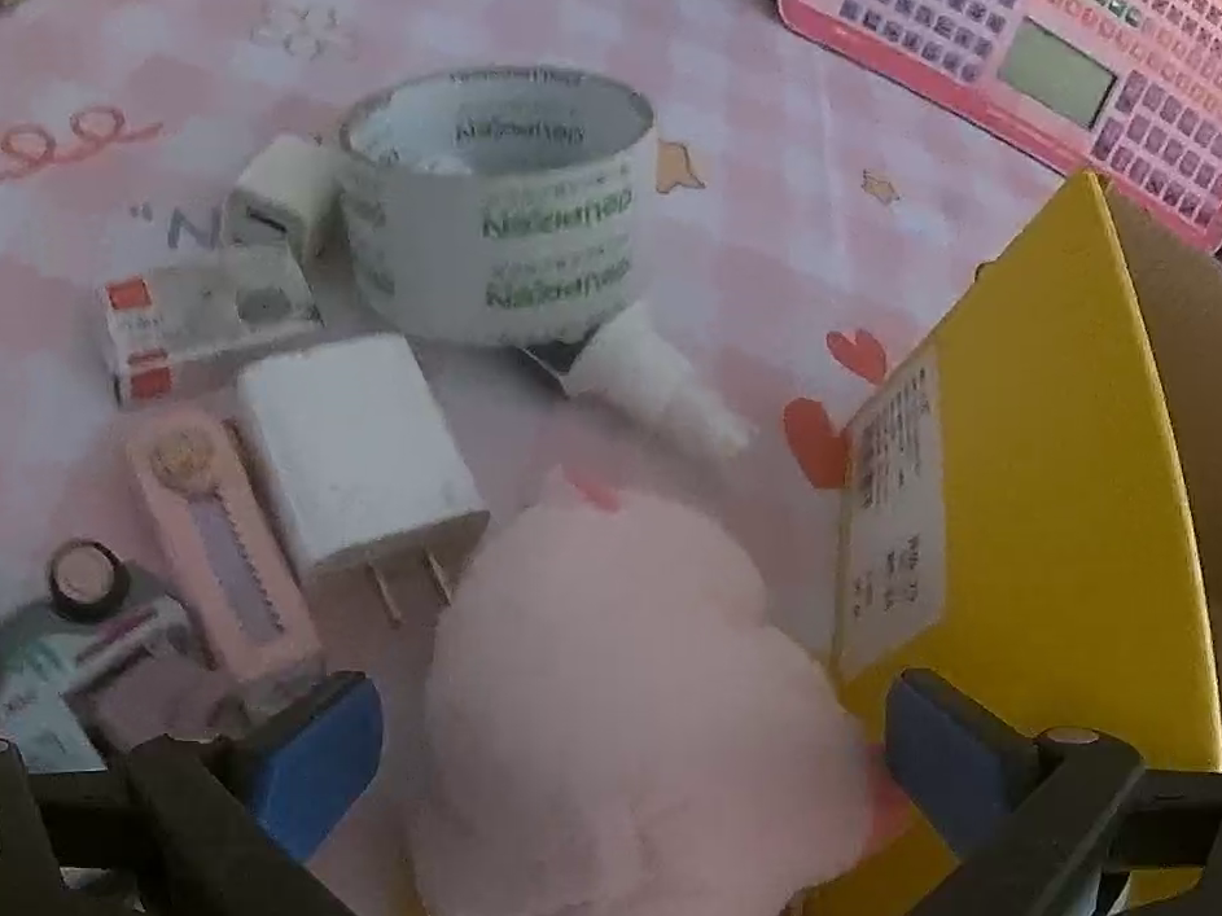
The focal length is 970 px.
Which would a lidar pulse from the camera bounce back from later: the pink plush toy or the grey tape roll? The grey tape roll
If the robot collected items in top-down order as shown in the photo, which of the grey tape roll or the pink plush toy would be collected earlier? The grey tape roll
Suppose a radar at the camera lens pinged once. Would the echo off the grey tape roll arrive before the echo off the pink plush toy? No
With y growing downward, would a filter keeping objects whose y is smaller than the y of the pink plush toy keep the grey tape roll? Yes
